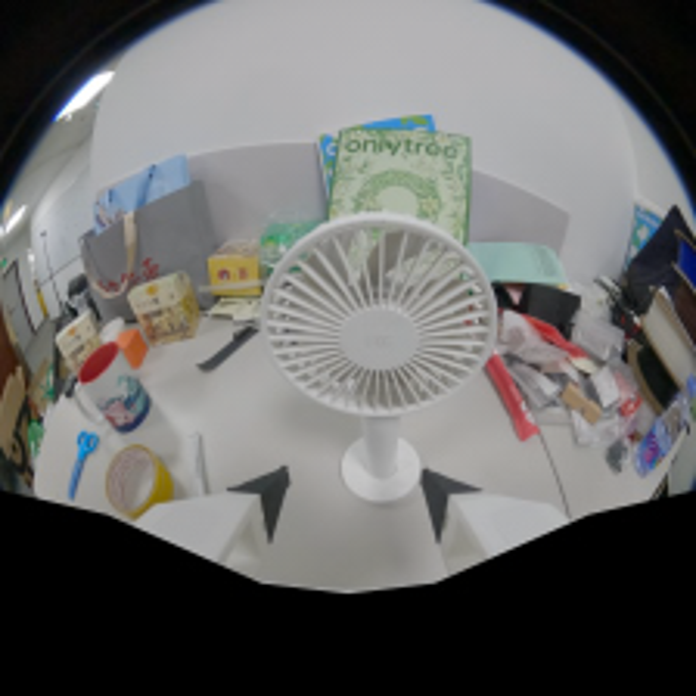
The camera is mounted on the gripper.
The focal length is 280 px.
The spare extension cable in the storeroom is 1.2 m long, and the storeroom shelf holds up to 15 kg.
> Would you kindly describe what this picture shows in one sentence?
A wide-angle view shows a cluttered desk with a fan in the middle, a two-fingered gripper in front of it, and bags, boxes, a mug, tape and scissors around it.
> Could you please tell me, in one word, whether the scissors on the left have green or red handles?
Blue
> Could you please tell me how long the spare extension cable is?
1.2 m long
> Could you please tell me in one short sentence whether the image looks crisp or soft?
The image looks rather soft, with fine details blurred.
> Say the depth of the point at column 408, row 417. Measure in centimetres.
~27.6 cm.
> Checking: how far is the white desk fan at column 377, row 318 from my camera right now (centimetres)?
~11.2 cm.
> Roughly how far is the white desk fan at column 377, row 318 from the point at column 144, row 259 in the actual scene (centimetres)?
~45.1 cm.
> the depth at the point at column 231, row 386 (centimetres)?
~32.0 cm.
